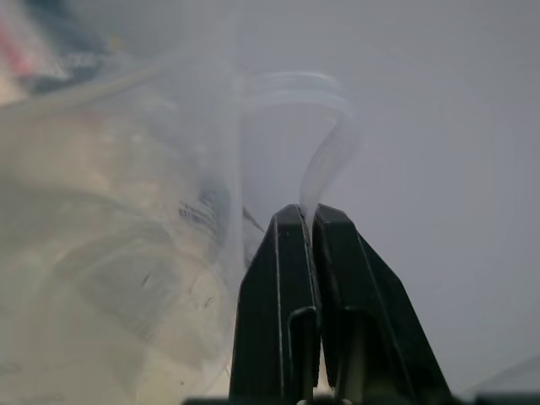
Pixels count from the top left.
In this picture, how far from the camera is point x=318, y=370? Maybe 2.8 in.
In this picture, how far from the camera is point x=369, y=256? Maybe 2.7 in.
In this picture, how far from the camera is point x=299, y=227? Maybe 3.0 in.
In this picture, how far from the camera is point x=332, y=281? Maybe 2.6 in.
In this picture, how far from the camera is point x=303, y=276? Maybe 2.5 in.
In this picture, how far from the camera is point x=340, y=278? Maybe 2.5 in.
